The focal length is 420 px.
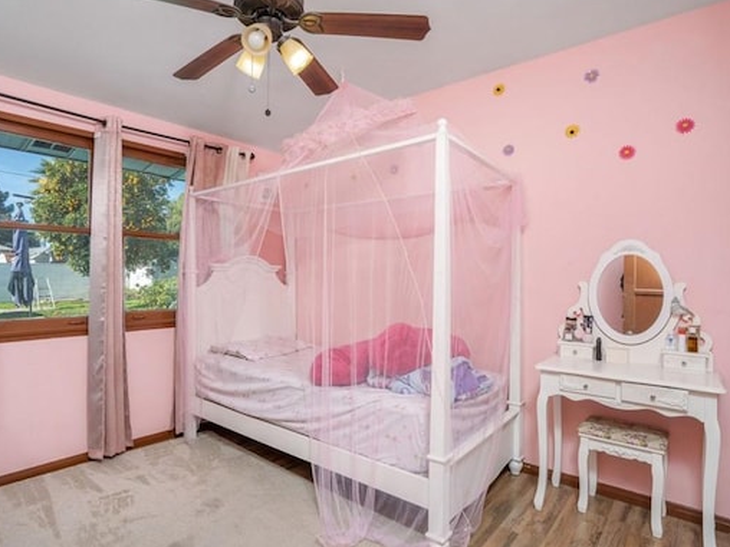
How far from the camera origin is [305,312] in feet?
7.93

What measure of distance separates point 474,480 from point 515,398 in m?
0.76

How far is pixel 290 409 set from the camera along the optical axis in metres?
2.63

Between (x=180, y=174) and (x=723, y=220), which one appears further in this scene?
(x=180, y=174)

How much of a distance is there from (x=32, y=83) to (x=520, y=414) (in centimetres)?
399

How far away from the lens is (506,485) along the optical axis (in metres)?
2.71

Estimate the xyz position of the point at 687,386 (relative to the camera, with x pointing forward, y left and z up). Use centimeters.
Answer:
(205, -151, -53)

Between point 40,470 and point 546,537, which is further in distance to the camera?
point 40,470

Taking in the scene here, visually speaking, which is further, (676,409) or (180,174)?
(180,174)

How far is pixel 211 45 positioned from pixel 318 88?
0.87 m

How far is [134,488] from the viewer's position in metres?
2.60

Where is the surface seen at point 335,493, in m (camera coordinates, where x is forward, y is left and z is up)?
(2.18, 0.16, -1.14)

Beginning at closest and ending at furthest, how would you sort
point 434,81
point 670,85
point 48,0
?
point 48,0 → point 670,85 → point 434,81

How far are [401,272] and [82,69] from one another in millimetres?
2418

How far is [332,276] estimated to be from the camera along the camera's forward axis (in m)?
2.17

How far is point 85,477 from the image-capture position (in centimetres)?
273

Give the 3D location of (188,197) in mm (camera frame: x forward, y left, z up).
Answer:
(3365, 1417, 610)

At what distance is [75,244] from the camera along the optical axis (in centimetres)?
310

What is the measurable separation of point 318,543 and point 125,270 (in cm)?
250

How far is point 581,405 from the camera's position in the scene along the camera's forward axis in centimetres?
271

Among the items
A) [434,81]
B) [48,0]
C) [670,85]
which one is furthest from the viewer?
[434,81]

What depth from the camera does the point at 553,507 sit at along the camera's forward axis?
2.46 meters

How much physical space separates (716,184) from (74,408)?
13.9 feet
